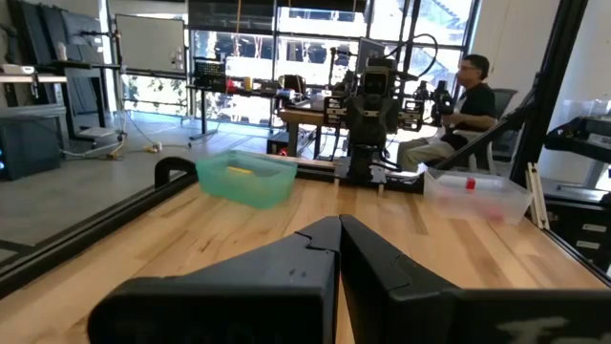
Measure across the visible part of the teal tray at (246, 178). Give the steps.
Actual size ≈ 19.5 cm
Edges: (197, 167), (291, 189)
Apparent size = √((291 − 197)² + (189 − 167)²) = 97 px
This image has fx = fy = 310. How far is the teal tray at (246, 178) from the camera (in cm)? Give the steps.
Distance = focal length × actual size ÷ apparent size = 310 × 19.5 ÷ 97 = 62.3 cm
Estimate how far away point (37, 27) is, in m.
3.13
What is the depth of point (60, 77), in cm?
314.4
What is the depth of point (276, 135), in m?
2.90
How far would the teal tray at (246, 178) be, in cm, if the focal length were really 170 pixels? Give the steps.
Distance = focal length × actual size ÷ apparent size = 170 × 19.5 ÷ 97 = 34.2 cm
